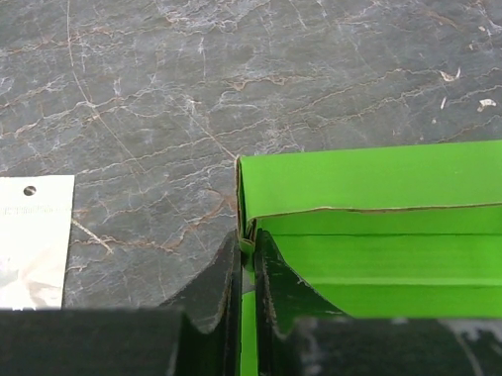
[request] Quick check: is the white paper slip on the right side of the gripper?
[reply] no
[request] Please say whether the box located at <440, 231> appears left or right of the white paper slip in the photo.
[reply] right
